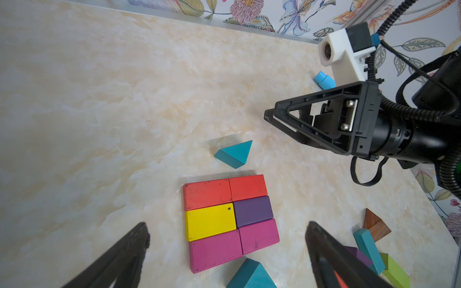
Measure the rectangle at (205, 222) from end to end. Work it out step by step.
Physical size ≈ 6.1 cm
Edges: (185, 227), (235, 217)
Apparent size = √((235 - 185)² + (227 - 217)²) = 51 px
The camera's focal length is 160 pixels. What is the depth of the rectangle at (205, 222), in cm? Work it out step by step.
Depth = focal length × physical size / apparent size = 160 × 6.1 / 51 = 19.1 cm
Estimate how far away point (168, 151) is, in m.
0.217
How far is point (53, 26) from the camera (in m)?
0.212
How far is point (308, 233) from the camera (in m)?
0.093
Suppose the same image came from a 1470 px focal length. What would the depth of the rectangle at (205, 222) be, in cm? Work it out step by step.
Depth = focal length × physical size / apparent size = 1470 × 6.1 / 51 = 175.8 cm
